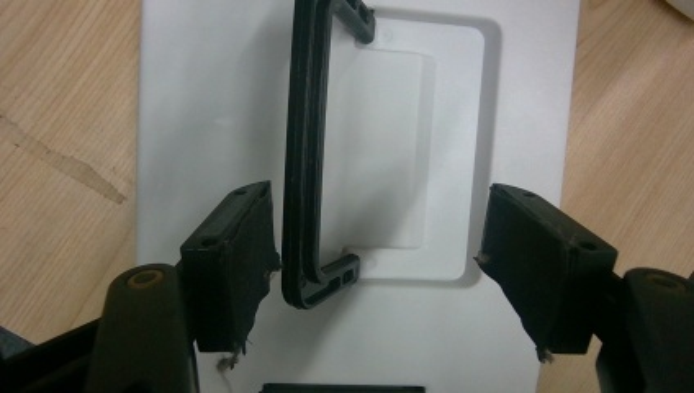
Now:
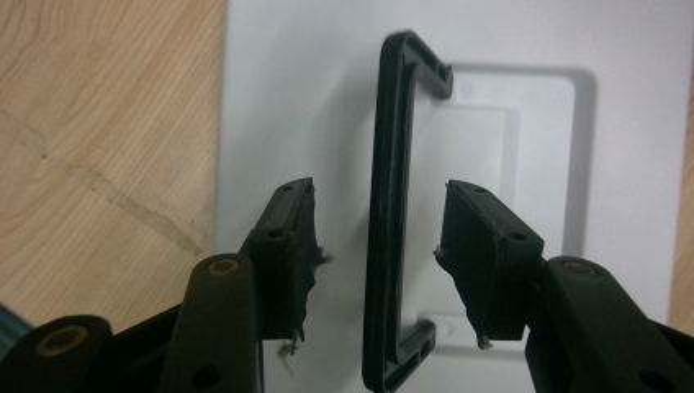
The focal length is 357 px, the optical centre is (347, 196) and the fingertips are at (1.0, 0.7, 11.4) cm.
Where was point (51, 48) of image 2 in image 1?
out of view
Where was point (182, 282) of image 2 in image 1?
[105, 232]
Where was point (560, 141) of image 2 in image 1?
[471, 87]
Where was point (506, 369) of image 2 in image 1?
[424, 295]
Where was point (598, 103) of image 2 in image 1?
[502, 53]
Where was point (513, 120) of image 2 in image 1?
[429, 65]
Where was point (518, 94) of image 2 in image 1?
[434, 41]
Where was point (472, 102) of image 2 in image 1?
[393, 47]
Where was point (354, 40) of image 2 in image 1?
out of view
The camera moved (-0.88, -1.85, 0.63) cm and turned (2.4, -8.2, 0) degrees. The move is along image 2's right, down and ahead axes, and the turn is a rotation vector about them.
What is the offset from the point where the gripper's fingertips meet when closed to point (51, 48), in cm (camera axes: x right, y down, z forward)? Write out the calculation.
In image 1: out of view, so can't triangulate
Estimated depth ≈ 17.6 cm
Right of the camera ≈ -14.8 cm
Down from the camera ≈ -7.4 cm
From the fingertips = (right, down, depth) - fingertips = (-14.8, -7.4, 17.6) - (1.0, 0.7, 11.4) = (-15.8, -8.1, 6.2) cm
Between the fingers? no
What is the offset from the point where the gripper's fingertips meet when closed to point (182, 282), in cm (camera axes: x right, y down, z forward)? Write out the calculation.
In image 1: (105, 232)
Lens distortion: small
Without the rotation = (105, 232) rotated by (-2.4, 8.2, 0) degrees = (172, 244)
Disparity in y = 244 - 282 = -38 px
Pixels from centre = 244 - 196 = 48 px
Depth = (focal length × move down - pixels from centre × move ahead) / disparity = (357 × (-1.85) - 48 × 0.63) / (-38) = (-660.45 - 30.24) / (-38) = -690.69 / (-38) = 18.2 cm
Right of the camera = (x - centre x) × depth / focal length = (182 - 347) × 18.2 / 357 = -8.4 cm
Down from the camera = (y - centre y) × depth / focal length = (282 - 196) × 18.2 / 357 = 4.4 cm
From the fingertips = (right, down, depth) - fingertips = (-8.4, 4.4, 18.2) - (1.0, 0.7, 11.4) = (-9.4, 3.7, 6.8) cm
Between the fingers? no
